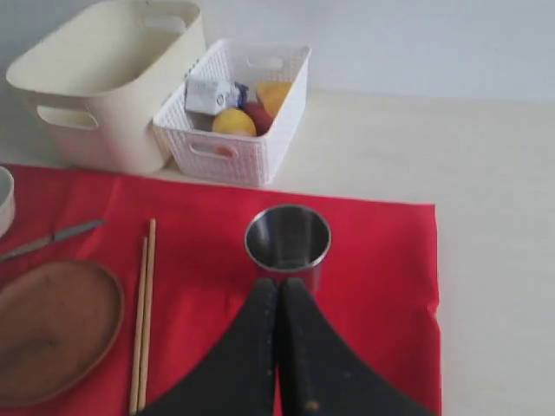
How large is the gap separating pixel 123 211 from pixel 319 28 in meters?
0.36

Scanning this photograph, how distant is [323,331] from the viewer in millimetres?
88

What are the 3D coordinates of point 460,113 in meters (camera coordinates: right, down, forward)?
(0.257, -0.108, 0.599)

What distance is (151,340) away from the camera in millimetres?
401

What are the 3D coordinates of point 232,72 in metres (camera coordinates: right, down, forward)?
(-0.065, -0.183, 0.659)

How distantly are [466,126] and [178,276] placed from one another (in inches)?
16.49

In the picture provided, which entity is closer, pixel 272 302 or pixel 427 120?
pixel 272 302

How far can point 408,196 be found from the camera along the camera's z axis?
50.2 cm

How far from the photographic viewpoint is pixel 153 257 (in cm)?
46.2

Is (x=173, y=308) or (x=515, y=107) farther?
(x=515, y=107)

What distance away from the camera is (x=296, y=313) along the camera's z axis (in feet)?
0.31

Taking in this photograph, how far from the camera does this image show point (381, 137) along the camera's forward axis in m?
0.58

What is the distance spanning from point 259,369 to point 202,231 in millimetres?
415

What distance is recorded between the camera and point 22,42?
2.459ft

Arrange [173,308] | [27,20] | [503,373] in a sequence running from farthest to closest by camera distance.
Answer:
1. [27,20]
2. [173,308]
3. [503,373]

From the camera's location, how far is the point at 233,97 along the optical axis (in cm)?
57.8

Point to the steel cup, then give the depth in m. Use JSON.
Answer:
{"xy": [288, 238], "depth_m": 0.431}

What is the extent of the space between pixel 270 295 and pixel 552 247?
17.36 inches
